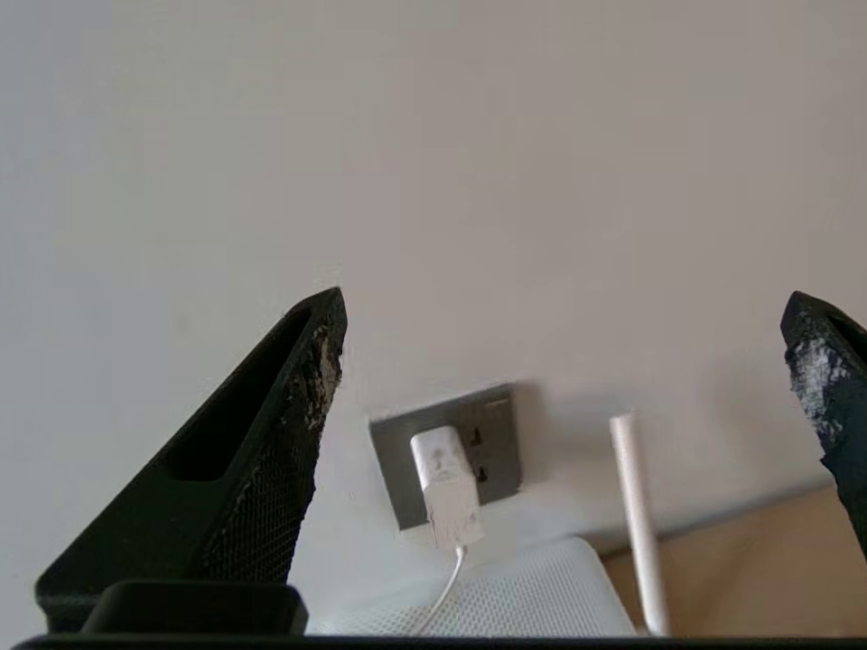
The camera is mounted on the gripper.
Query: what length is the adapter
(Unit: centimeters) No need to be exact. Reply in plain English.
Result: I'd put the adapter at 7 cm.
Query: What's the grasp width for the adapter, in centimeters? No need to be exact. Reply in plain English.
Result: roughly 3 cm
